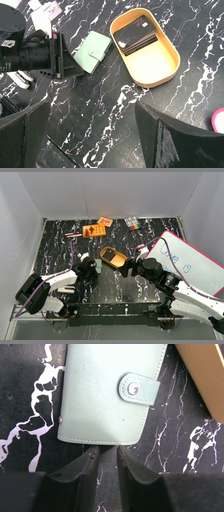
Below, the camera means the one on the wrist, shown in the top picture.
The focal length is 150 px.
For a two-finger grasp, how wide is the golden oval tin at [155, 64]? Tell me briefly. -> 0.108 m
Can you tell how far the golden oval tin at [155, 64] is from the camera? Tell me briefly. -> 0.344 m, roughly.
